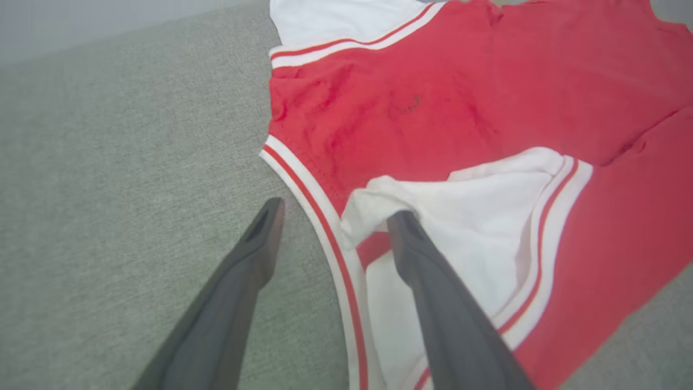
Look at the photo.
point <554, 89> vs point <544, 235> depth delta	0.064 m
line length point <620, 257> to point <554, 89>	0.134 m
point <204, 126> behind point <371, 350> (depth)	0.052 m
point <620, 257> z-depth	0.146 m
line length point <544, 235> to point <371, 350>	0.110 m
